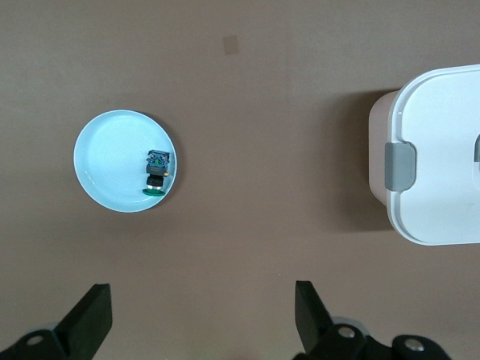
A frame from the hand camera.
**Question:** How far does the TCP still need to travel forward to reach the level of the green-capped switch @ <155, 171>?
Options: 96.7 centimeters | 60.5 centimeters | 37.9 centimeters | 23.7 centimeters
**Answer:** 37.9 centimeters

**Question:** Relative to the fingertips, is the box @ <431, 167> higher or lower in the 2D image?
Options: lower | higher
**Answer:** higher

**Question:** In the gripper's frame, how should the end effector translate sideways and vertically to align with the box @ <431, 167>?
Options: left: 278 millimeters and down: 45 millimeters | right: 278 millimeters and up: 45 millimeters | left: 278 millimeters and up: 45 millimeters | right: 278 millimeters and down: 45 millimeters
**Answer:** right: 278 millimeters and up: 45 millimeters

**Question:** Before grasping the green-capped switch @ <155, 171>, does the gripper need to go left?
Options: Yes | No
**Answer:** Yes

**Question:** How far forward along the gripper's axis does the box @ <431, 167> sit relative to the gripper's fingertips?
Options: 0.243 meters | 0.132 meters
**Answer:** 0.243 meters

